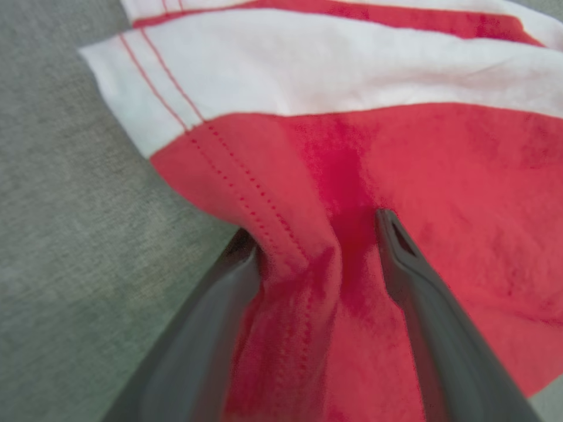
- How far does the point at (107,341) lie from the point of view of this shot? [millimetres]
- Roughly 99 mm.
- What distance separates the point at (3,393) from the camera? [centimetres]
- It's 9.1 cm away.
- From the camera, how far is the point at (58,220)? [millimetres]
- The point at (58,220) sits about 94 mm away.
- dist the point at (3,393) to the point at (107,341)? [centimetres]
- I get 3.2 cm.
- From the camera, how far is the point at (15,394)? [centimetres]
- Somewhere near 9.2 cm.
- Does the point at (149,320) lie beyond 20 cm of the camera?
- No
